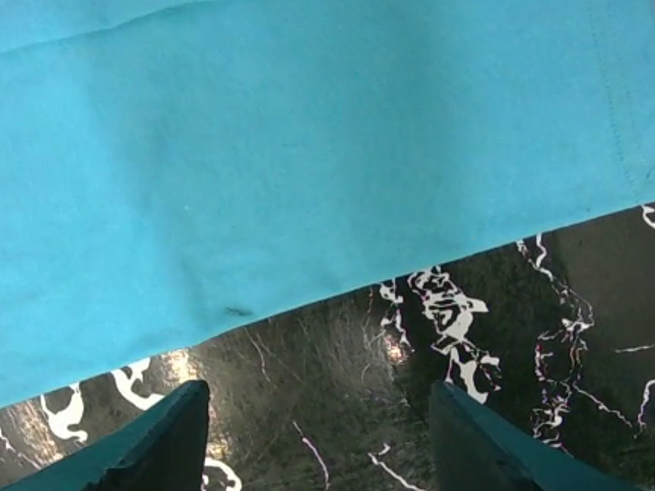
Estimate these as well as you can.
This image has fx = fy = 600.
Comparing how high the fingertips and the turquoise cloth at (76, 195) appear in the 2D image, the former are lower.
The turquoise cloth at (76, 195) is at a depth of 0.231 metres.
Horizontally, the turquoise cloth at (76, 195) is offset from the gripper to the left.
